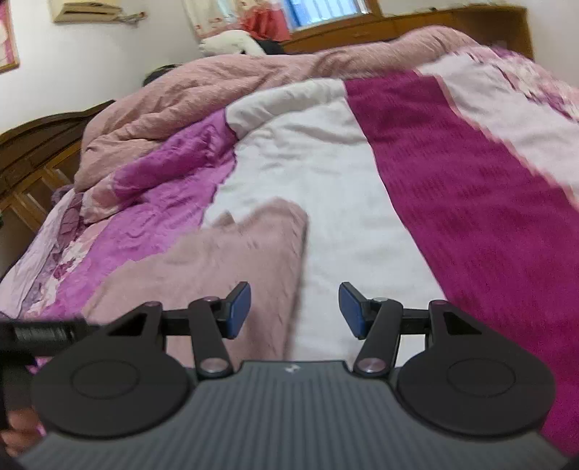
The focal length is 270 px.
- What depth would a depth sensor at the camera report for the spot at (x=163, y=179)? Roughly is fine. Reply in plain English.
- In camera coordinates, the spot at (x=163, y=179) has a depth of 630 mm.
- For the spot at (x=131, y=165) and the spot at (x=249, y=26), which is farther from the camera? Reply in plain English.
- Of the spot at (x=131, y=165) and the spot at (x=249, y=26), the camera is farther from the spot at (x=249, y=26).
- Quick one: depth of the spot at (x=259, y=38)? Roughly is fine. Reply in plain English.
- The estimated depth of the spot at (x=259, y=38) from the camera is 1919 mm.
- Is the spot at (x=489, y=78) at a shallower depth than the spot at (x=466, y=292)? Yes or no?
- no
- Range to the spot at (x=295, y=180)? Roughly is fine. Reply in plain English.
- The spot at (x=295, y=180) sits 407 mm from the camera.
